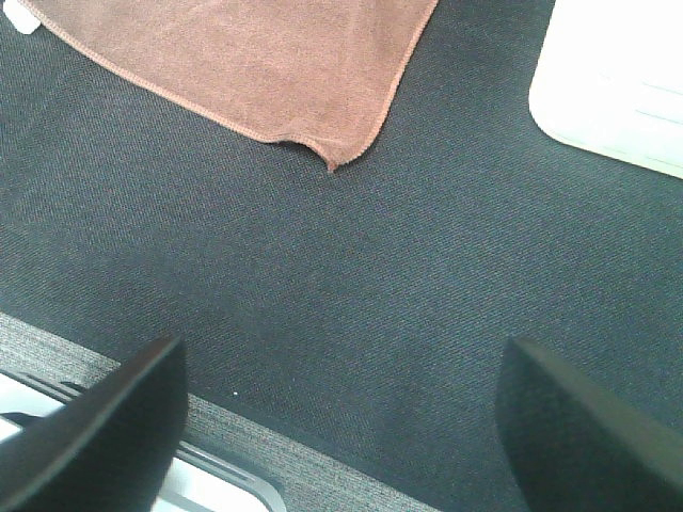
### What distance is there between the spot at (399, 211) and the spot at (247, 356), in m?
In the real scene, the spot at (399, 211) and the spot at (247, 356) are separated by 0.131 m, point to point.

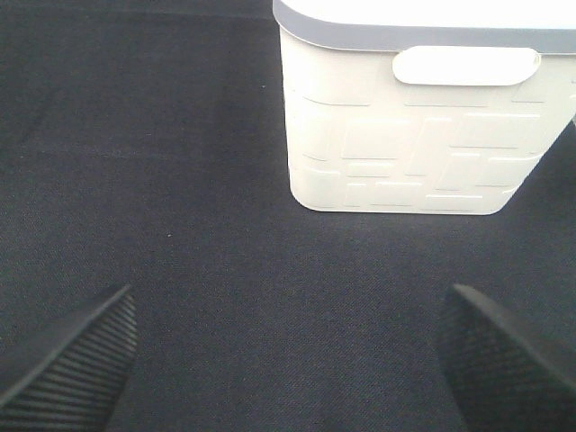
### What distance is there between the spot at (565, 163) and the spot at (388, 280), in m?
In the real scene, the spot at (565, 163) and the spot at (388, 280) are separated by 0.239 m, point to point.

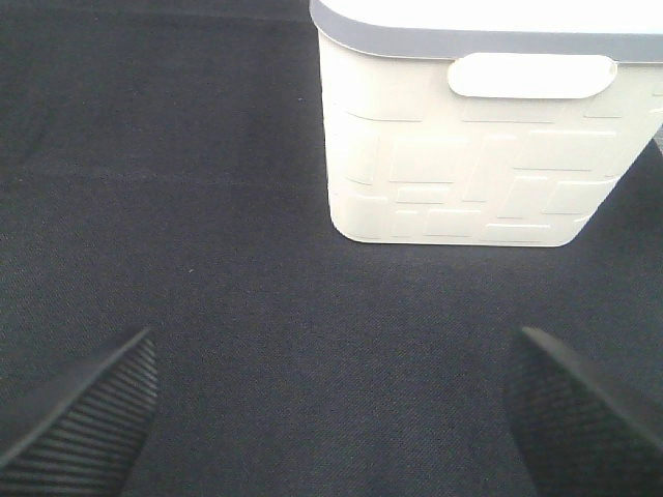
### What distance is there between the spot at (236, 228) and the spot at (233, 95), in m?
In the real scene, the spot at (236, 228) and the spot at (233, 95) are separated by 0.169 m, point to point.

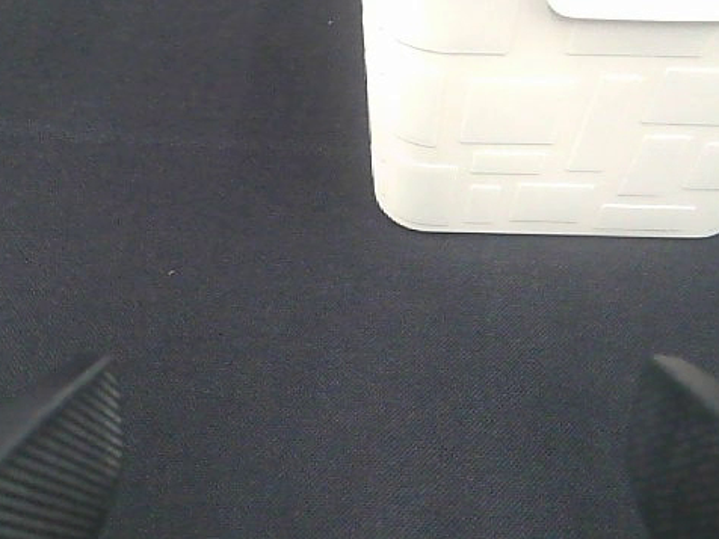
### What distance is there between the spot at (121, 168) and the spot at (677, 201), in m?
In the real scene, the spot at (121, 168) and the spot at (677, 201) are separated by 0.296 m, point to point.

